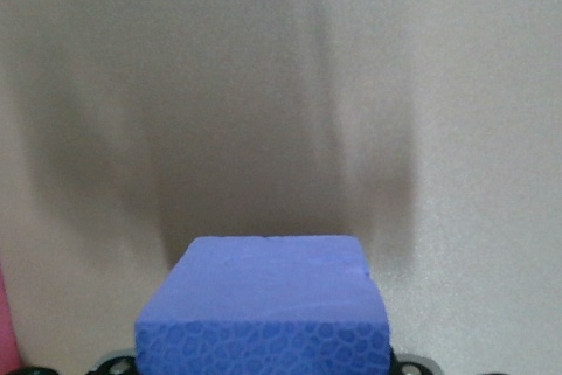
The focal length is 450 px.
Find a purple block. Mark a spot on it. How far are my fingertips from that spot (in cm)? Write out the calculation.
Where the fingertips would meet: at (275, 342), depth ≈ 16.4 cm
Purple block: at (262, 335), depth ≈ 10.3 cm
Ahead = object depth - fingertip depth = 10.3 - 16.4 = -6.1 cm
Right of the fingertips ≈ 0.1 cm
Down from the fingertips ≈ -2.5 cm
Straight-line distance = √(ahead² + right² + down²) = √((-6.1)² + 0.1² + (-2.5)²) = 6.6 cm
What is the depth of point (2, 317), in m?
0.184
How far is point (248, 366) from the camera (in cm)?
10.4
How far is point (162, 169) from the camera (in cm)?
17.1
